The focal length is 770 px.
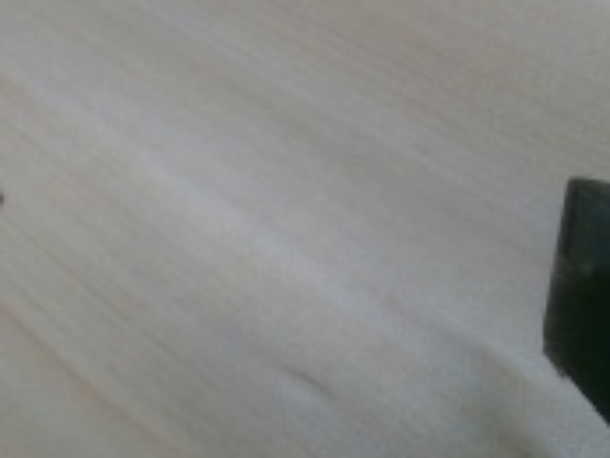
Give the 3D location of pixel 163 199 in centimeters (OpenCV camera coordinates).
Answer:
(-2.7, -0.6, 14.5)

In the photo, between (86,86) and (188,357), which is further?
(86,86)

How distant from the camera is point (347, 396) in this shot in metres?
0.131

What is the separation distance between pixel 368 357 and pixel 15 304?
0.064m

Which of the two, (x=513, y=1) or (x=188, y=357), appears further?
(x=513, y=1)

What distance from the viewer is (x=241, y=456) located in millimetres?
126

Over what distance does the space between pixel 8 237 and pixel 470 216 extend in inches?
3.41

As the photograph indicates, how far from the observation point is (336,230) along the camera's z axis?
143 mm

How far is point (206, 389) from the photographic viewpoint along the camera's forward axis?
5.14 inches

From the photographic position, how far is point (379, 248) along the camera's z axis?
14.2 cm

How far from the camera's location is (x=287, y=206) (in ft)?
0.476

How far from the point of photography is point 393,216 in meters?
0.144

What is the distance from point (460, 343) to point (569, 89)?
0.057 m

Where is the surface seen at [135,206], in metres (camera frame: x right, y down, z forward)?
(-0.033, -0.004, 0.145)

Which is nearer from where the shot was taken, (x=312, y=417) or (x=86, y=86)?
(x=312, y=417)

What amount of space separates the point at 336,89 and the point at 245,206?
3.2 cm

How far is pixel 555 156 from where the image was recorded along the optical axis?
0.150 meters

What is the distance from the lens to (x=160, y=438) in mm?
127

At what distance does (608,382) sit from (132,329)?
0.249ft

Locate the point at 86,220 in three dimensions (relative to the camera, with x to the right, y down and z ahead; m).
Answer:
(-0.042, -0.002, 0.143)
